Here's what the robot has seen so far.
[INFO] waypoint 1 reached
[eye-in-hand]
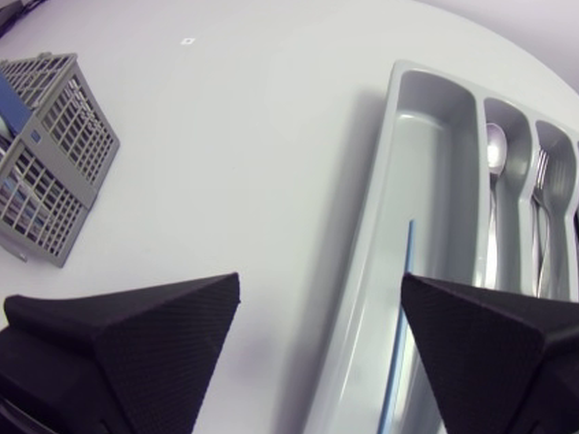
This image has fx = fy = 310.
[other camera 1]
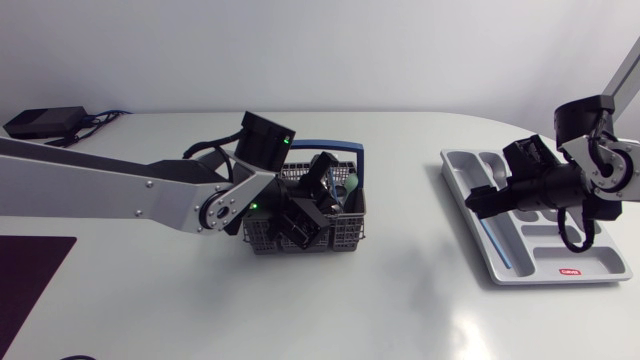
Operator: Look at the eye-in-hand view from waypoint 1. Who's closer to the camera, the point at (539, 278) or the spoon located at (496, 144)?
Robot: point at (539, 278)
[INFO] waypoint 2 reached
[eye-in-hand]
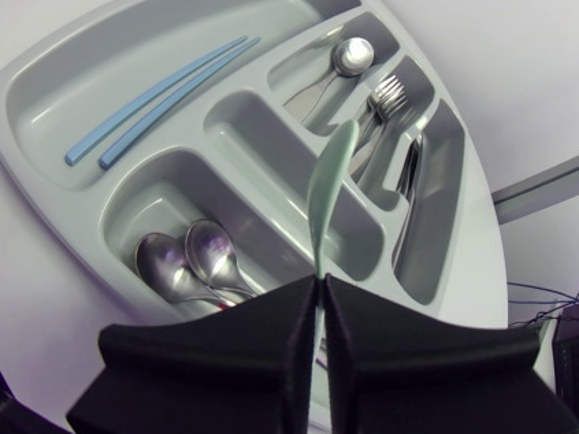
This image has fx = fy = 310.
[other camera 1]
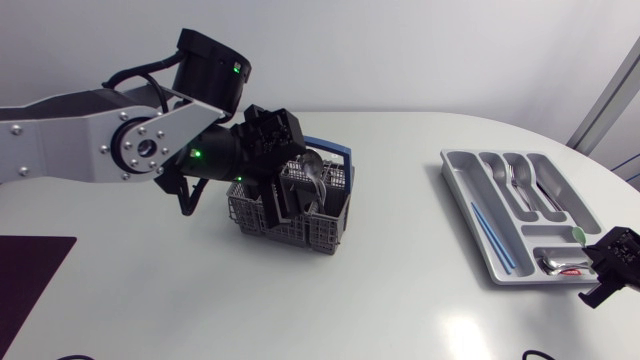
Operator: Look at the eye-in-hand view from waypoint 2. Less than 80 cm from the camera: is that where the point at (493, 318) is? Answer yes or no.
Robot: Yes.
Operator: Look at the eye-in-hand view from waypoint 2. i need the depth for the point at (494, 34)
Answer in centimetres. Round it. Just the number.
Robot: 46
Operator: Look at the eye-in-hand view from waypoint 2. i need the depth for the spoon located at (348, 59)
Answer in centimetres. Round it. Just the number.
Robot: 29
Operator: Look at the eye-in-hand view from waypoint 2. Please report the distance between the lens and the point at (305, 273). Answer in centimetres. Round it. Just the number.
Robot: 16
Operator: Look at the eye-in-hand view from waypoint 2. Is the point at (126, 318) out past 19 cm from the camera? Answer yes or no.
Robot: No.
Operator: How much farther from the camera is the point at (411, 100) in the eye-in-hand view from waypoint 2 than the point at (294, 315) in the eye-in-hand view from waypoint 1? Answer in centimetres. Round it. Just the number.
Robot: 10
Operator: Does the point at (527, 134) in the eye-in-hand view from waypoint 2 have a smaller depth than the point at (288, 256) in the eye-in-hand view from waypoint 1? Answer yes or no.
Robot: No.
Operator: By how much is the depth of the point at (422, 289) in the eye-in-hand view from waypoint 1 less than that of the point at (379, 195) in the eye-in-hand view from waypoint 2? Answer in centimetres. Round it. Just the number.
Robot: 13
